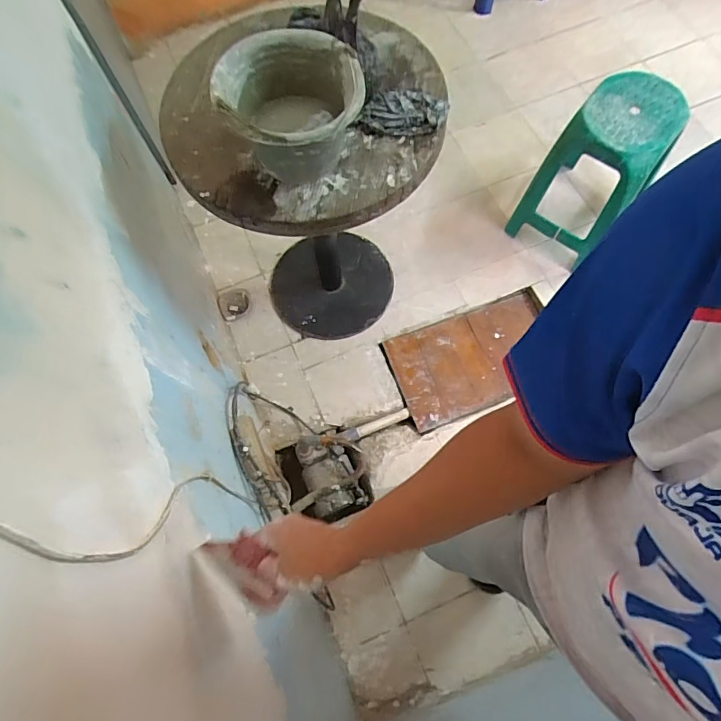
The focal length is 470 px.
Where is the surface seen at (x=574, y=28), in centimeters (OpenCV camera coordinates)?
(90.1, -139.7, 198.3)

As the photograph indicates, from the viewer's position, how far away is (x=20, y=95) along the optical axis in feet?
2.266

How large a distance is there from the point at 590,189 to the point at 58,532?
1.832 metres

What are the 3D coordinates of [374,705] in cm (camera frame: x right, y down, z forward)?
(3.4, 86.5, 118.3)

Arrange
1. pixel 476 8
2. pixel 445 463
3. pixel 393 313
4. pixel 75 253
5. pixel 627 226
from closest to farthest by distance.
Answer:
pixel 627 226, pixel 445 463, pixel 75 253, pixel 393 313, pixel 476 8

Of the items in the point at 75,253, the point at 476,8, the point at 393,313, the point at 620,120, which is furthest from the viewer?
the point at 476,8

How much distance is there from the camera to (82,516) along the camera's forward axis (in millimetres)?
403

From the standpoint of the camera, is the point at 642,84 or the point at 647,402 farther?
the point at 642,84

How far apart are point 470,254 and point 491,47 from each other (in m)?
1.049

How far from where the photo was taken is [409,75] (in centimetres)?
98.2

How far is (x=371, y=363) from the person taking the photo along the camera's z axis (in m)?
1.540

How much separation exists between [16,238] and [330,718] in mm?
1230

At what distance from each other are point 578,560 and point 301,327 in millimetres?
1303

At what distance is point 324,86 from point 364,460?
3.243 ft

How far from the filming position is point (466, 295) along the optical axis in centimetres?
162.2

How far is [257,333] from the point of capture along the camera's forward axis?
62.89 inches

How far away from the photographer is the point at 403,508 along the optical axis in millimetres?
468

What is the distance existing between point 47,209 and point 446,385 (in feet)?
3.825

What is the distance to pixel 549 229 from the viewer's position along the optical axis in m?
1.548

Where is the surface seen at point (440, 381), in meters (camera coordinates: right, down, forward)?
(0.256, 0.067, 1.516)

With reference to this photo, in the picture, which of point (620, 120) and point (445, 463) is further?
point (620, 120)

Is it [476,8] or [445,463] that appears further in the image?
[476,8]

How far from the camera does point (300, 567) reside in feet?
1.585
